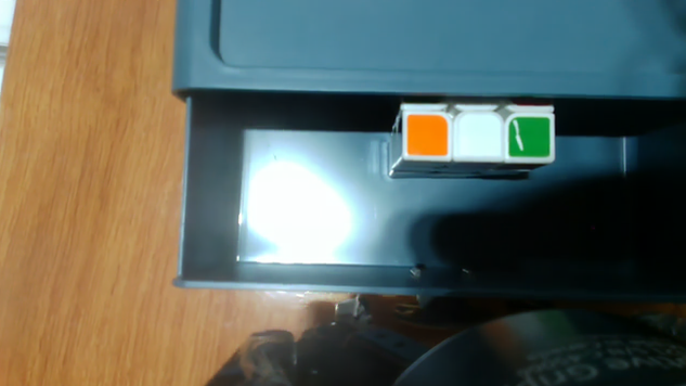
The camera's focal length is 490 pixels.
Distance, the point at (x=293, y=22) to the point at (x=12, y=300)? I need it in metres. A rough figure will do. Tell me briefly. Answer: Around 0.19 meters, point to point.
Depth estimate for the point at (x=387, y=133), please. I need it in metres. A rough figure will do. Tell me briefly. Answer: I'd say 0.24 meters.
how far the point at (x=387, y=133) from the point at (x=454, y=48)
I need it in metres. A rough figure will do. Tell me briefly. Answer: 0.08 meters
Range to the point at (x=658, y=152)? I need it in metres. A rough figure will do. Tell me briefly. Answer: 0.23 meters.
